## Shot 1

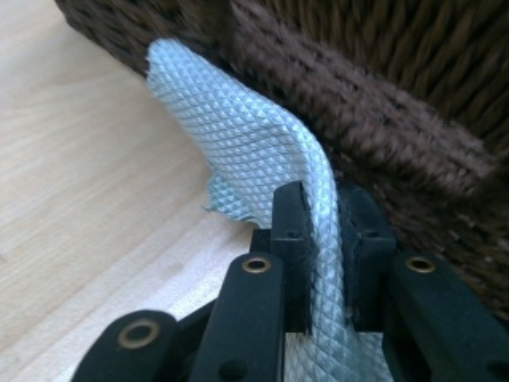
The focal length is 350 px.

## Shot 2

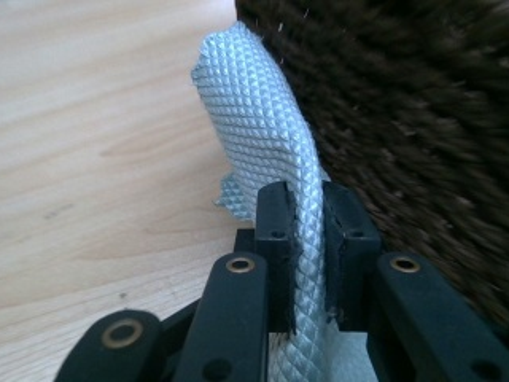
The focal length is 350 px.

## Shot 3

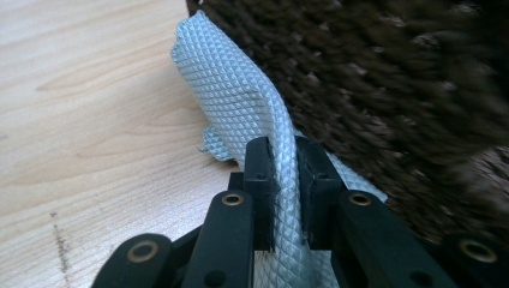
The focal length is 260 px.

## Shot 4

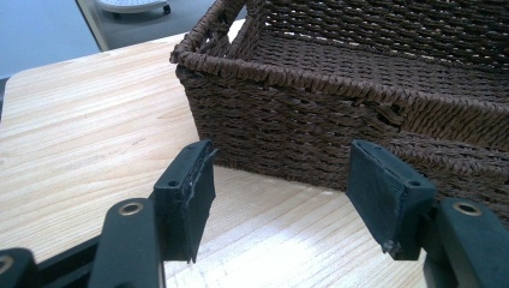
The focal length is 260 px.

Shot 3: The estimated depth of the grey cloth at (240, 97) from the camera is 10.6 cm.
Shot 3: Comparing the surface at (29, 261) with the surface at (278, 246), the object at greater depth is the surface at (29, 261).
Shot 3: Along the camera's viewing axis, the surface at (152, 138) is 14.7 cm out.
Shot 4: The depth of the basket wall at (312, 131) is 20.5 cm.
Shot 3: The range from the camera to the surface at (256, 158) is 8.6 cm.
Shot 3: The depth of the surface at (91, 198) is 13.0 cm.
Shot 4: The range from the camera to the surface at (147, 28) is 161.3 cm.
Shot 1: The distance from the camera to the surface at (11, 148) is 17.7 cm.
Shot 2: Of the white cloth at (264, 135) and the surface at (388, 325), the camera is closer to the surface at (388, 325).
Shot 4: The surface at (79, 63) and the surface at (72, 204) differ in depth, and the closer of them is the surface at (72, 204).
